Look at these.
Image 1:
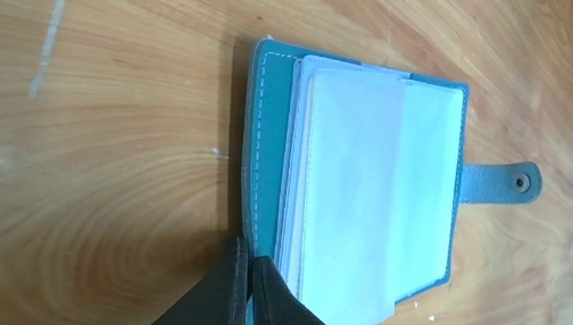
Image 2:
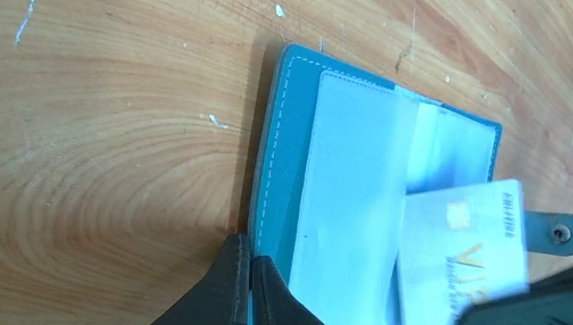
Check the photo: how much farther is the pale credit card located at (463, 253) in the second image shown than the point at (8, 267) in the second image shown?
97 mm
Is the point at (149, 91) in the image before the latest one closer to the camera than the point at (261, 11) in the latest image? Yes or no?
Yes
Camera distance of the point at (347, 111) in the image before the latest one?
170 mm
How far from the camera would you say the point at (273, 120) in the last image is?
148 mm
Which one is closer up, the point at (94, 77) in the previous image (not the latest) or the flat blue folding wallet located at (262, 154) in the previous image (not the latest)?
The point at (94, 77) in the previous image (not the latest)
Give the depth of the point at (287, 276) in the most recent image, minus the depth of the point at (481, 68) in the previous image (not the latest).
-133 mm
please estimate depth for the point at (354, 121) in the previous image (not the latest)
173 mm
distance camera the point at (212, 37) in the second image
136 mm
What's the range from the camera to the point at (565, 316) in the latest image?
198 mm
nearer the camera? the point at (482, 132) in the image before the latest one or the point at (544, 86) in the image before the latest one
The point at (482, 132) in the image before the latest one
